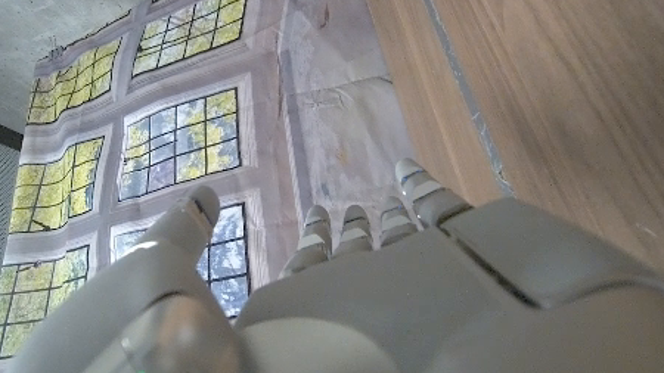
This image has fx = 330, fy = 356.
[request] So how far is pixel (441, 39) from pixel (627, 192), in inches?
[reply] 8.2 in
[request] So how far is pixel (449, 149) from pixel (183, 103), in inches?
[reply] 20.8 in
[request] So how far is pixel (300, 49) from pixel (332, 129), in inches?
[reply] 7.1 in
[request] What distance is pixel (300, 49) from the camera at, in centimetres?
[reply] 64.3 cm
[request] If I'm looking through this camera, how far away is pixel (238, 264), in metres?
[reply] 0.525 m
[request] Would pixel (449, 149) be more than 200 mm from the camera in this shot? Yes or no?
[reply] yes
